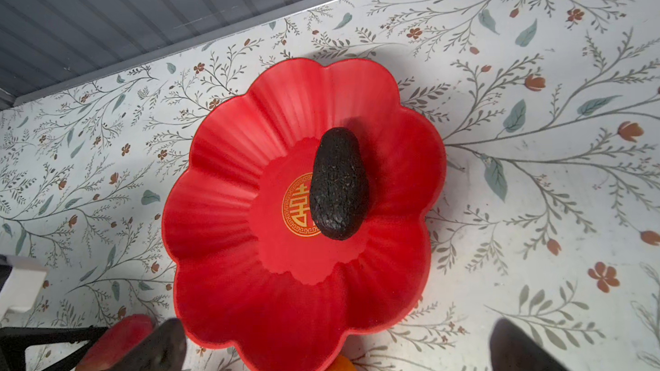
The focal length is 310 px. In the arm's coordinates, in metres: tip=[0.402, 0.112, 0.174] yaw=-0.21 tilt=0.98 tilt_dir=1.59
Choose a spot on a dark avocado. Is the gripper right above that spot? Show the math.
Dark avocado: pixel (337, 183)
Going straight down, the gripper lands at: (406, 330)
Offset right in the picture ~ -0.036 m
Offset up in the picture ~ 0.097 m
Picture right, in the arm's axes = (cos(yaw), sin(yaw)) = (cos(-0.21), sin(-0.21)) = (0.978, -0.208)
Picture up, in the arm's axes = (-sin(yaw), cos(yaw)) = (0.208, 0.978)
Move = offset right * picture right + offset up * picture up = -0.036 * (0.978, -0.208) + 0.097 * (0.208, 0.978) = (-0.015, 0.102) m
New position = tip + move = (0.402, 0.112) + (-0.015, 0.102) = (0.387, 0.214) m
Distance to move = sqrt((-0.015)**2 + 0.102**2) = 0.103 m
Lined up (within 0.02 m)? 0.103 >= 0.02, so no
